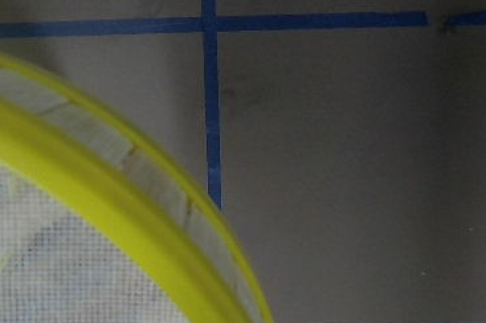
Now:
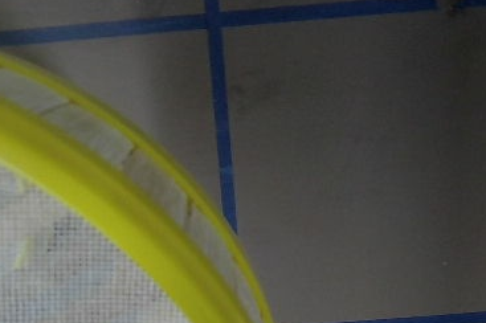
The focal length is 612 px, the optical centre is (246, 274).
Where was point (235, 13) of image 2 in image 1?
[231, 18]
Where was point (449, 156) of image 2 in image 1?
[433, 170]
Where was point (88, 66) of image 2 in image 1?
[84, 62]
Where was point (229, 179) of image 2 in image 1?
[217, 180]
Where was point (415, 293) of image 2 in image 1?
[393, 301]
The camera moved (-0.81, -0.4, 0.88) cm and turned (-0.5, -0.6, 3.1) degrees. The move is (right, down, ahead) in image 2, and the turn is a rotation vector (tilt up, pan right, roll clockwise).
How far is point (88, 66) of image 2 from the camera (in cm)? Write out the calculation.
In image 1: (84, 62)
Lens distortion: small
Corrected for the turn = (84, 62) rotated by (0.5, 0.6, -3.1) degrees = (79, 66)
Shift in x = 79 - 88 = -9 px, too small to triangulate
Depth ≈ 42.8 cm
